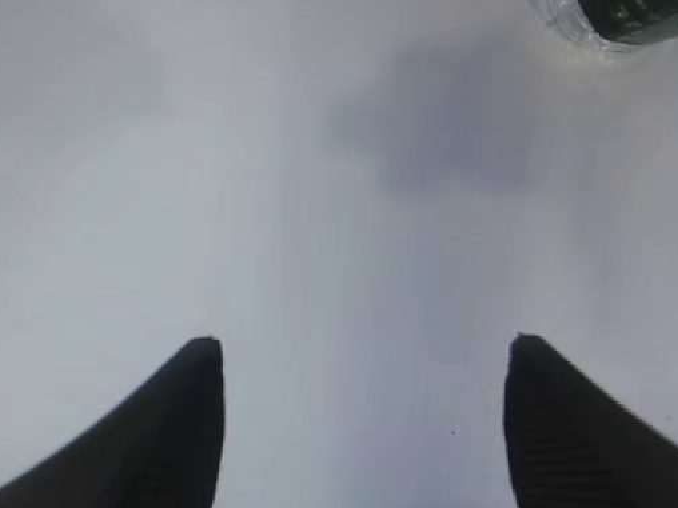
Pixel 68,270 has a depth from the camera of 261 millimeters.
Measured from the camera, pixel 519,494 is 114 millimeters away.
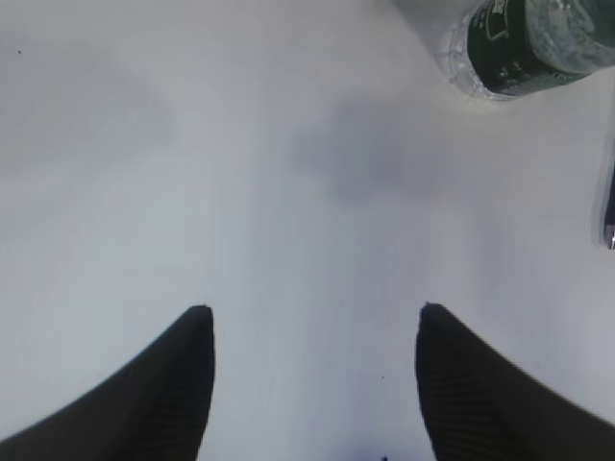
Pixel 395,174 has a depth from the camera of 283 millimeters.
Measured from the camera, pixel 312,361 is 282 millimeters away.
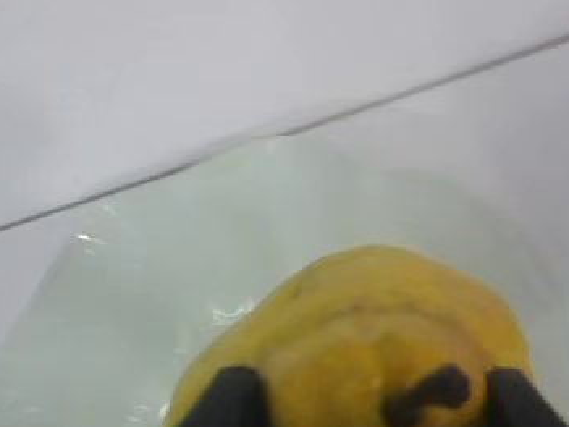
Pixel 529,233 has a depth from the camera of 321 millimeters.
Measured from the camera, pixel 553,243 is 321 millimeters away.
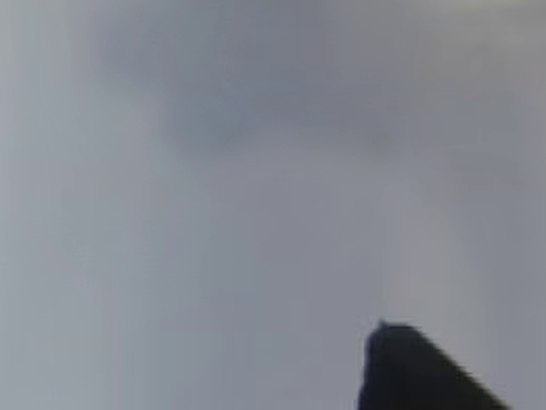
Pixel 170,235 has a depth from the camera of 284 millimeters.
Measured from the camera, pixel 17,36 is 268 millimeters away.
